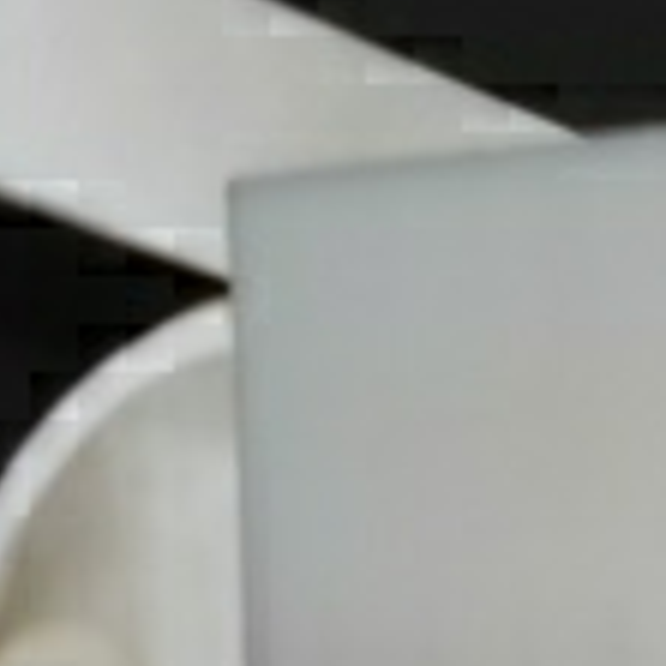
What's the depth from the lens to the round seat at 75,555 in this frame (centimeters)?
14.8 cm

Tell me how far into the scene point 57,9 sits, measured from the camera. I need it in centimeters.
11.9 cm

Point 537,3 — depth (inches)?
5.8 in

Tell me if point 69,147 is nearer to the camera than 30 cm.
Yes

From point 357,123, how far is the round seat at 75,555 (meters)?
0.061 m

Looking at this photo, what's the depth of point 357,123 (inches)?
4.7 in

